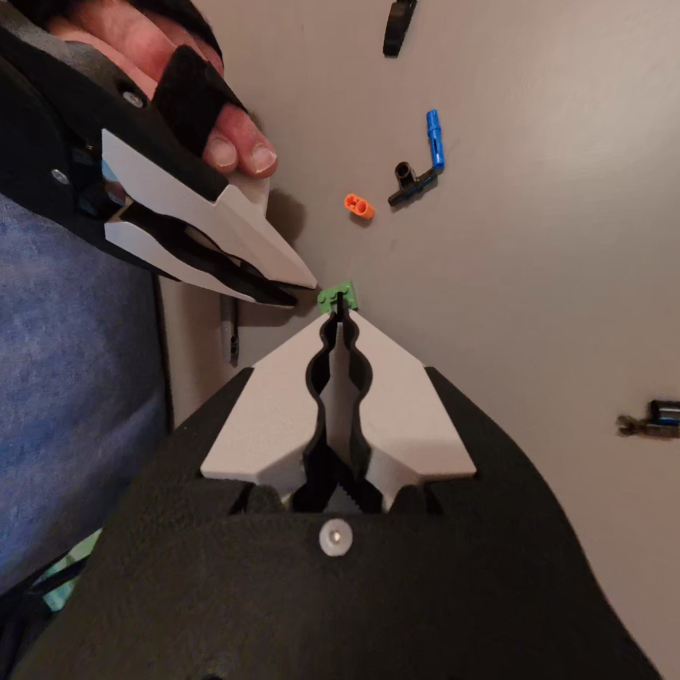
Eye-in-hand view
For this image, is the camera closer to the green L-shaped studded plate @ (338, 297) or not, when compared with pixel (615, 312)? Nope
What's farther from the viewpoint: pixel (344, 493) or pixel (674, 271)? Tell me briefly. Between pixel (344, 493) and pixel (674, 271), the object deeper in the scene is pixel (344, 493).
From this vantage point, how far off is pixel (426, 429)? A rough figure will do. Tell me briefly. From where the picture was taken, pixel (426, 429) is about 74 millimetres away.
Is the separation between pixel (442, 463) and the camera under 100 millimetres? Yep
